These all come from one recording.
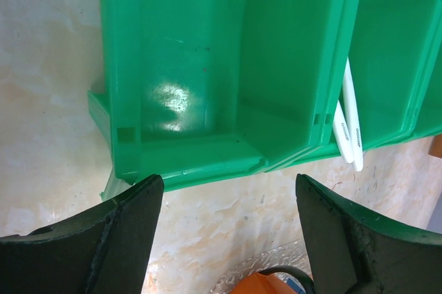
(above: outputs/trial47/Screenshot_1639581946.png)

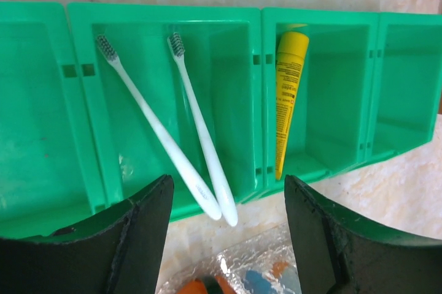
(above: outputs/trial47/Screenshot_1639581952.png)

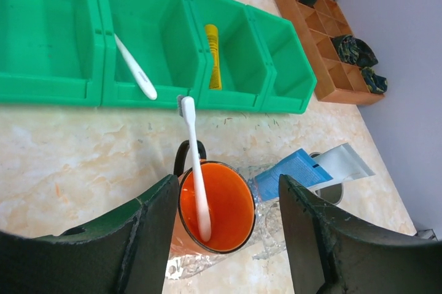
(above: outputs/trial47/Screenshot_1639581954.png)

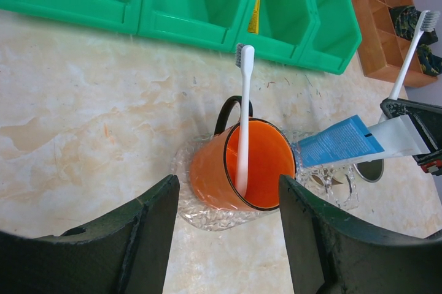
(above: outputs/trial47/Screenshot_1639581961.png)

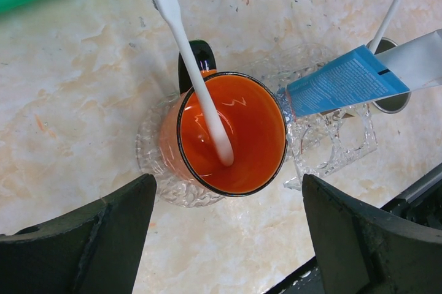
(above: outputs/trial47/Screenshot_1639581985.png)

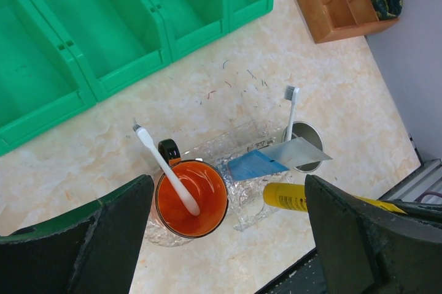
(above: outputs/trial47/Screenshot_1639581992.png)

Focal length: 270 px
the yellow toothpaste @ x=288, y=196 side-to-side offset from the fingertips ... right 62 mm
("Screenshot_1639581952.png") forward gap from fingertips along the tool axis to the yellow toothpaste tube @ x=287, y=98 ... 126 mm
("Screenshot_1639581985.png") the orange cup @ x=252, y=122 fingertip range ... 91 mm
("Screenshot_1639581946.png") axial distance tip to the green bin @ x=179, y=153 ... 32 mm
